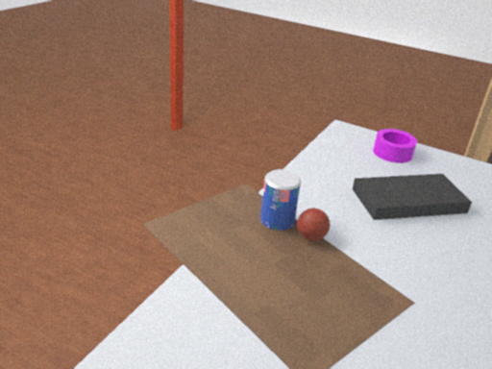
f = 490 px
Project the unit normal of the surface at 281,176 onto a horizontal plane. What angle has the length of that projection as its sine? Roughly 0°.
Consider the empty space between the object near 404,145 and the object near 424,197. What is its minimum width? Roughly 4.4 inches.
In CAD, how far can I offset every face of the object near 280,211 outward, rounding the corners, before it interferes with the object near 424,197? Roughly 7.0 inches.
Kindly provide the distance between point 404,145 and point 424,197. Roughly 8.9 inches.
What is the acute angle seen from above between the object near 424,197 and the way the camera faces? Roughly 75°.
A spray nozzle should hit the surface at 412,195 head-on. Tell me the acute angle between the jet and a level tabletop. Roughly 90°.
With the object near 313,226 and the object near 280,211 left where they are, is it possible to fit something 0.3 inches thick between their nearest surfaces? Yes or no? Yes.
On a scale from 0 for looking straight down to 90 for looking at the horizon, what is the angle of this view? Roughly 58°.
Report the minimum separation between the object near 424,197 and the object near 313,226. Roughly 5.2 inches.
